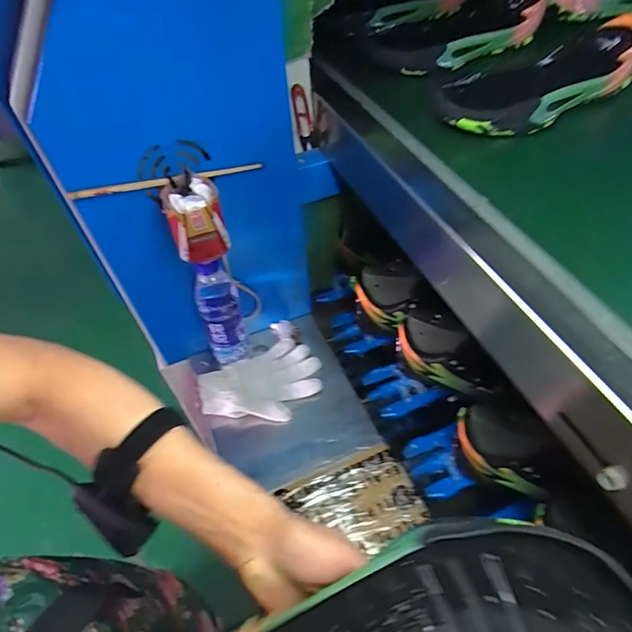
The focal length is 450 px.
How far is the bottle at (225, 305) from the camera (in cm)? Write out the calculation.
Edges: (206, 262), (234, 362)
Real span ≈ 16.4 cm
Span in pixels = √((234 - 206)² + (362 - 262)²) = 104 px
Distance from the camera = focal length · real span / span in pixels = 450 · 16.4 / 104 = 71.0 cm
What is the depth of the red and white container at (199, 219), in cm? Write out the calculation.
Edges: (182, 174), (210, 262)
Real span ≈ 11.5 cm
Span in pixels = √((210 - 182)² + (262 - 174)²) = 92 px
Distance from the camera = focal length · real span / span in pixels = 450 · 11.5 / 92 = 56.2 cm
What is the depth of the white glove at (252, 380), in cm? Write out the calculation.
Edges: (203, 413), (319, 362)
Real span ≈ 20.6 cm
Span in pixels = √((319 - 203)² + (413 - 362)²) = 127 px
Distance from the camera = focal length · real span / span in pixels = 450 · 20.6 / 127 = 73.0 cm
